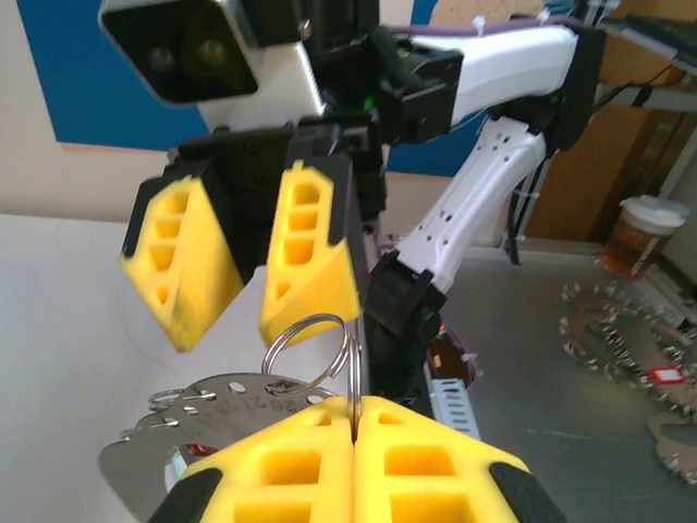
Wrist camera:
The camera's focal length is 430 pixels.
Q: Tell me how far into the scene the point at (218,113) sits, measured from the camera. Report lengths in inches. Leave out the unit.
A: 7.1
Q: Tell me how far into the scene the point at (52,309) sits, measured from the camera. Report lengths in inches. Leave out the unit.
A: 21.9
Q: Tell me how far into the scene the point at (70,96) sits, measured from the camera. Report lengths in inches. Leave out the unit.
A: 25.5
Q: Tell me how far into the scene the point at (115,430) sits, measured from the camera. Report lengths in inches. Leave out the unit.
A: 17.0
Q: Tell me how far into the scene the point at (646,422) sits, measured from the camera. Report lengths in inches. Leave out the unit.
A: 20.1
